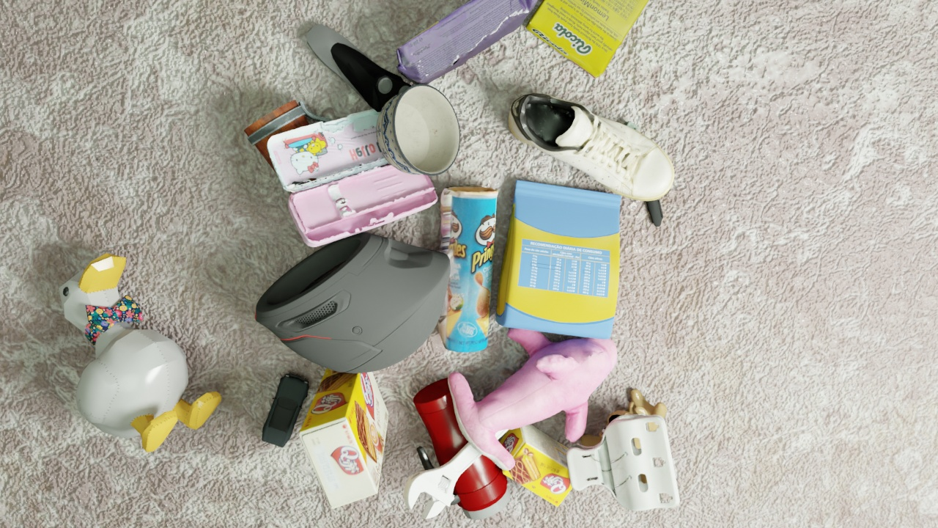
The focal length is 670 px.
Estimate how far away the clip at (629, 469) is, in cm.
94.1
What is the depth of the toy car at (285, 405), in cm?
99.8
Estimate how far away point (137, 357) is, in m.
0.853
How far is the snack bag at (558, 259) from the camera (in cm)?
94.6
